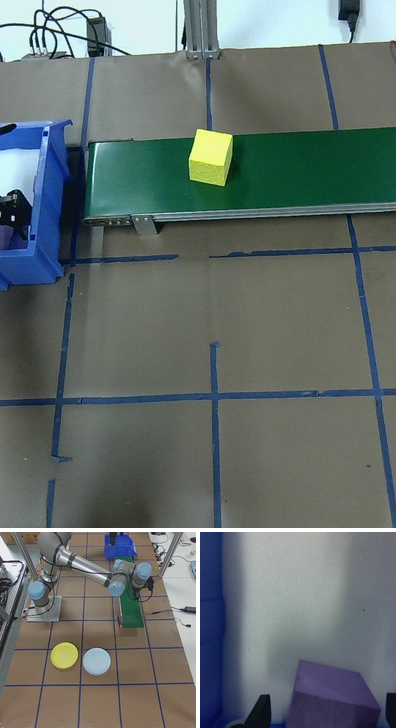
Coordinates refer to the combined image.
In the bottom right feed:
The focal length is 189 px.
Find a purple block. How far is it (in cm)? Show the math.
Position in the image: (333, 695)
Edges: (292, 693), (380, 711)
Size in the image = sqrt((380 - 292)^2 + (711 - 693)^2) = 90 px
Real size: about 5.9 cm
Distance from the camera = focal length * real size / size in the image = 189 * 5.9 / 90 = 12.4 cm
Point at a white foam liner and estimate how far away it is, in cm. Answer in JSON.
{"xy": [315, 605], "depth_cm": 17.0}
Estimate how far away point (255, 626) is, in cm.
17.3
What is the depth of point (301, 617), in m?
0.172
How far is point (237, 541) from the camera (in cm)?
16.0
